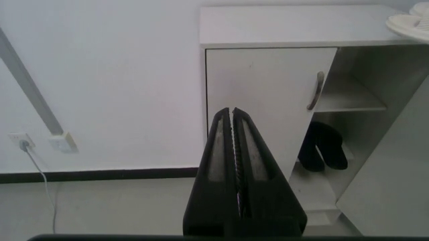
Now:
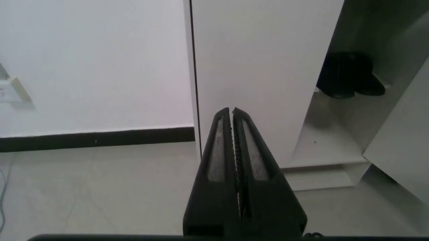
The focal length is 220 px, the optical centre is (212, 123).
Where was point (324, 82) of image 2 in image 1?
[303, 157]
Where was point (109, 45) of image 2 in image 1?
[142, 113]
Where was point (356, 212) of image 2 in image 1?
out of view
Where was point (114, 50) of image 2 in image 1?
[146, 116]
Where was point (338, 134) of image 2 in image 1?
[319, 183]
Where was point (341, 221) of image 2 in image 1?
out of view
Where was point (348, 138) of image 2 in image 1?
[326, 187]
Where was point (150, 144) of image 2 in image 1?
[167, 178]
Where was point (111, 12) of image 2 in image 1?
[146, 93]
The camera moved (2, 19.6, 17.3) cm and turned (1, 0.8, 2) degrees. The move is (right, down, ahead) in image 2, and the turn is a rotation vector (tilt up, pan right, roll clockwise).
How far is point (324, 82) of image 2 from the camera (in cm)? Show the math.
In image 1: (303, 157)
Lens distortion: small
Corrected for the turn = (303, 157) rotated by (-1, -0.8, -2) degrees = (301, 158)
Shift in y = 158 − 82 = 76 px
Pixels from centre = 158 − 123 = 35 px
Depth = (focal length × move down − pixels from centre × move ahead) / shift = (220 × 19.6 − 35 × 17.3) / 76 = (4312 − 605.5) / 76 = 3706.5 / 76 = 48.8 cm
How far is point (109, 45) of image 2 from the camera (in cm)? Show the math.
In image 1: (142, 113)
Lens distortion: small
Corrected for the turn = (142, 113) rotated by (-1, -0.8, -2) degrees = (138, 119)
Shift in y = 119 − 45 = 74 px
Pixels from centre = 119 − 123 = -4 px
Depth = (focal length × move down − pixels from centre × move ahead) / shift = (220 × 19.6 − (-4) × 17.3) / 74 = (4312 − (-69.2)) / 74 = 4381.2 / 74 = 59.2 cm
